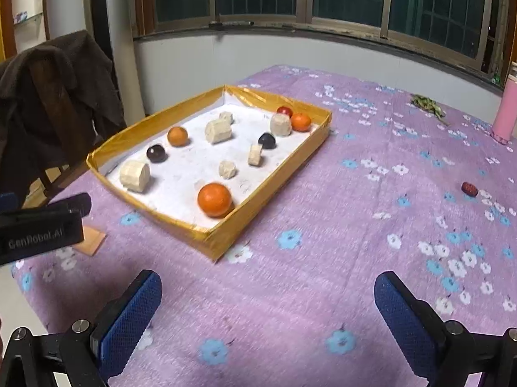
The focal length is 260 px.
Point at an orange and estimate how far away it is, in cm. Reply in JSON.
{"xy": [215, 201], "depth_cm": 24.8}
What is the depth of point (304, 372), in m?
0.150
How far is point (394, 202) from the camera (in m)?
0.291
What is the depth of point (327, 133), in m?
0.400
